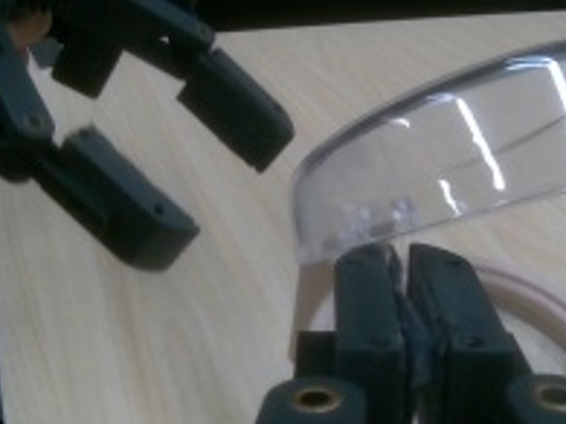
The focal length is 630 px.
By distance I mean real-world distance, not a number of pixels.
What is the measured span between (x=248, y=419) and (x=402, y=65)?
34.7 cm

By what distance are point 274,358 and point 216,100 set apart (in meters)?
0.106

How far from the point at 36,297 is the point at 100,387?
0.060m

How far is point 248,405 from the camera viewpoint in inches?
9.35

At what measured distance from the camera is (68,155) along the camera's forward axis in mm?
166

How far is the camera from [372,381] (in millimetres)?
74

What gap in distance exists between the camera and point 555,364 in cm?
15.0

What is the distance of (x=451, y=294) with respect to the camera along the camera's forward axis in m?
0.087

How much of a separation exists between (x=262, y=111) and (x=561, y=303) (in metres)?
0.118

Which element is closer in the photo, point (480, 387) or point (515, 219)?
point (480, 387)

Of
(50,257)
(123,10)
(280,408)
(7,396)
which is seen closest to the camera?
(280,408)

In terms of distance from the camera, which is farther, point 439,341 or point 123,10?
point 123,10

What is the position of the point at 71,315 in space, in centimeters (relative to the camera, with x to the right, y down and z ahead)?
(-8.8, 4.4, 27.1)

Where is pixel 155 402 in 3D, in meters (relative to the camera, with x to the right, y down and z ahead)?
(-0.047, 0.071, 0.237)

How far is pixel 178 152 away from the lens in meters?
0.378

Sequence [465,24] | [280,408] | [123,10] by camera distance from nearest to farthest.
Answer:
[280,408]
[123,10]
[465,24]

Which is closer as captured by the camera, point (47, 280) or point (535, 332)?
point (535, 332)

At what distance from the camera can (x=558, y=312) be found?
0.152 metres

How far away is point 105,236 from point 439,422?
4.73 inches

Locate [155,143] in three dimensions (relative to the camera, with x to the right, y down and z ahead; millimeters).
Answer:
(-74, -40, 385)

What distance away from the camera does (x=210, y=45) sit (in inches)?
8.68

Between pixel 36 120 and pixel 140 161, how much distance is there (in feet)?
0.665

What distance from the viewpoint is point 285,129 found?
223mm
